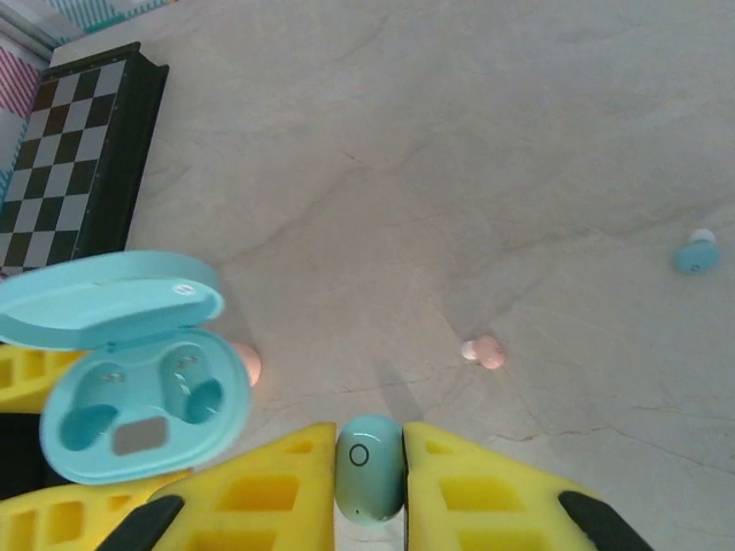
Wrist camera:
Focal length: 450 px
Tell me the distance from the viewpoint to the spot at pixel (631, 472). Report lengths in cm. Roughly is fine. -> About 25 cm.
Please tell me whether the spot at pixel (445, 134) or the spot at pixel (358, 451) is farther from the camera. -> The spot at pixel (445, 134).
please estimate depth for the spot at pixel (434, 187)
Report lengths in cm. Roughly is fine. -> About 34 cm.
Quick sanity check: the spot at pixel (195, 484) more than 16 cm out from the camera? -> No.
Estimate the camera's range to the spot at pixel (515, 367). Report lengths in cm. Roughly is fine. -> About 29 cm.
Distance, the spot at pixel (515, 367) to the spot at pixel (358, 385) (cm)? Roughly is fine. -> About 11 cm.
